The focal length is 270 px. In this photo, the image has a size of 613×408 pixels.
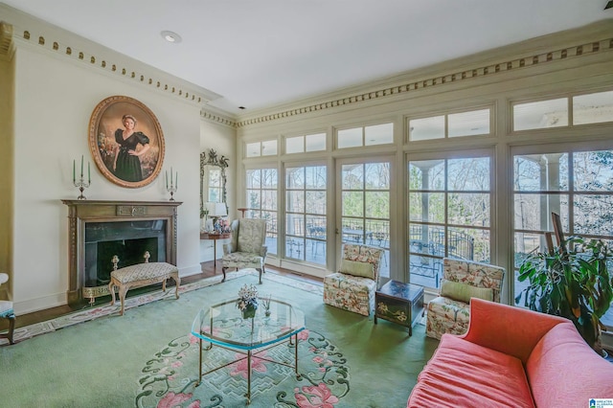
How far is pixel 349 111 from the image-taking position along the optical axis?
4426mm

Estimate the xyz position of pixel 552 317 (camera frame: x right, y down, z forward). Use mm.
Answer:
(1621, 749, 1775)

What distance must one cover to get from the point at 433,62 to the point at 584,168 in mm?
2039

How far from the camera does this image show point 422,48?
10.3ft

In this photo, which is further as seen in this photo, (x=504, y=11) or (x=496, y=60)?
(x=496, y=60)

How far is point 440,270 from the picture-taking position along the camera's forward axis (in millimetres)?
3693

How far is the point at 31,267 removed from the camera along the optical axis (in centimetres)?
314

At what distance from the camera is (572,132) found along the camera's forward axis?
284 cm

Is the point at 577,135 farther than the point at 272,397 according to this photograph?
Yes

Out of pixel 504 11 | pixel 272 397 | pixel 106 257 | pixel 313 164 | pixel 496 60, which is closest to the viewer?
pixel 272 397

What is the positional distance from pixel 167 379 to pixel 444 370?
6.55ft

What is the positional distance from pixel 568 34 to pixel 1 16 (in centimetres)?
575

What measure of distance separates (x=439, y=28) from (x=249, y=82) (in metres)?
2.67

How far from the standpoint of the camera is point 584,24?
103 inches

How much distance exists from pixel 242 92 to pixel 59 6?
7.80 feet

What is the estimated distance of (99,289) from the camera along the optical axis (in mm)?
3492

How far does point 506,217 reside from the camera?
3.19 meters

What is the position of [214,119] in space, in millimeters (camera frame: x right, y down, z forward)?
(-1921, -1762, 5594)

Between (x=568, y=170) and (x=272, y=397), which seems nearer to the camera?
(x=272, y=397)

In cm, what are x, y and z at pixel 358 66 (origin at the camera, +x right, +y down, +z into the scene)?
(70, -184, 361)

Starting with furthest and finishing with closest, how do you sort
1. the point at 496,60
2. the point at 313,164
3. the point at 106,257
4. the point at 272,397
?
the point at 313,164 > the point at 106,257 > the point at 496,60 > the point at 272,397

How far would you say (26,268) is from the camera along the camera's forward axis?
3.11 metres

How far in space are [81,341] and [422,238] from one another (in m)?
4.09
